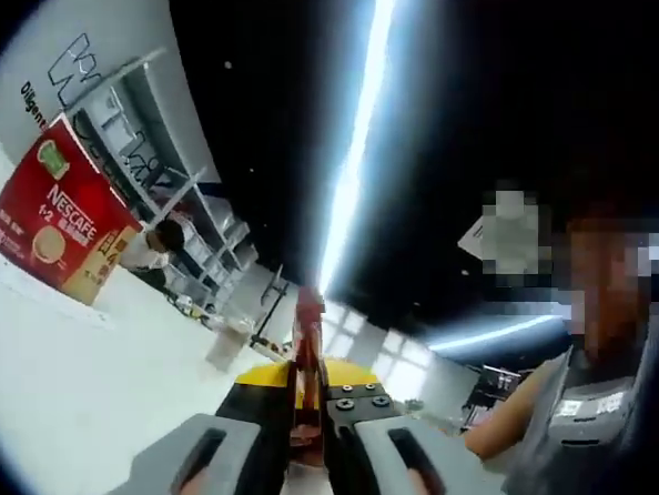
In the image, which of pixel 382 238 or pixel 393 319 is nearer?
pixel 382 238

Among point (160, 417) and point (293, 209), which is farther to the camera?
point (293, 209)

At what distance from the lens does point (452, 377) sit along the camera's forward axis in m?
4.040

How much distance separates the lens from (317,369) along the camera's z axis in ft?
0.320

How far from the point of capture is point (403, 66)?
1.202 m

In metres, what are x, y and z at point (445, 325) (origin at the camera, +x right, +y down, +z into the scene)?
(2.149, 1.413, 3.757)

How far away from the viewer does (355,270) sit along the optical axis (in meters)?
3.777

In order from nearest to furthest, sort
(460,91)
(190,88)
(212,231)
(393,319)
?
1. (460,91)
2. (190,88)
3. (212,231)
4. (393,319)

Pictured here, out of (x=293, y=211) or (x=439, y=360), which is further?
(x=439, y=360)

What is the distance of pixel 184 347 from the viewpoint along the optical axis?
0.486 meters

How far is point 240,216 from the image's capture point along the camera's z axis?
412.6cm

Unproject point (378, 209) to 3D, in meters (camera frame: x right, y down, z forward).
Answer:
(0.542, -0.419, 2.508)

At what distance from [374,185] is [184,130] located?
2.436 metres

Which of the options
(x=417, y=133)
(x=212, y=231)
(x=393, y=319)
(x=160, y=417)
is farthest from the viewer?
(x=393, y=319)

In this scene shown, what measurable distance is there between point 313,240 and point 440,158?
240.3cm

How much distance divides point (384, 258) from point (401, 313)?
1683 mm

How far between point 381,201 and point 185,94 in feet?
8.755

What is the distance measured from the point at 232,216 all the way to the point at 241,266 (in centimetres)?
126.3

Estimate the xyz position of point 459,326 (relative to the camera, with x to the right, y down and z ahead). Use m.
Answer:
(2.346, 1.387, 3.538)

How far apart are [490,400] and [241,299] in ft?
15.203

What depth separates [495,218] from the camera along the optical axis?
1.679 m

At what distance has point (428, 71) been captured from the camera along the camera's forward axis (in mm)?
1154

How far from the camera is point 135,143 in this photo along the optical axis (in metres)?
1.683
